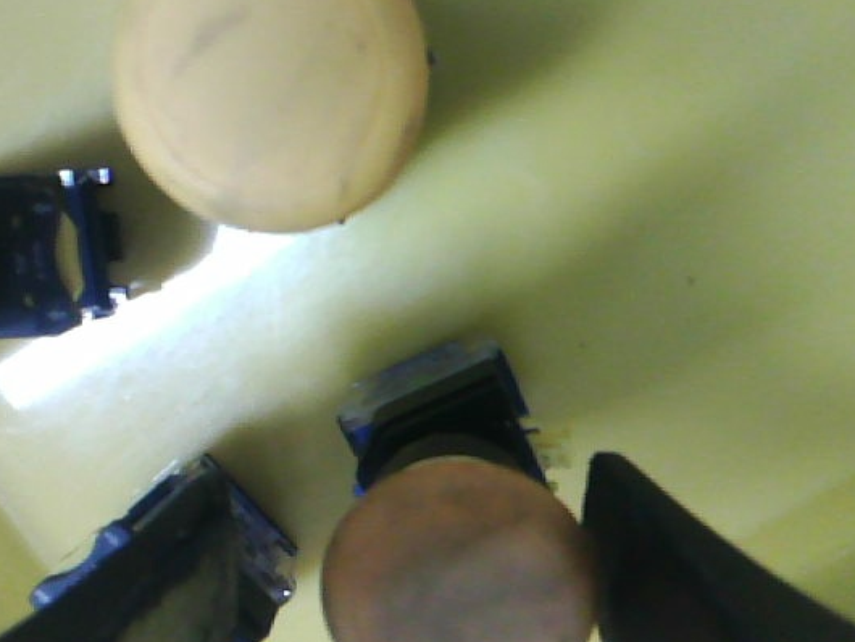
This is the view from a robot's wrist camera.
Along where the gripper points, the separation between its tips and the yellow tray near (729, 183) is 7.0cm.
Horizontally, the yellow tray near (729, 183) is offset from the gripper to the right.
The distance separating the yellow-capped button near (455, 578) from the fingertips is 1.5cm.
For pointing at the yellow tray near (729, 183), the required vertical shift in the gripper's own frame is up.
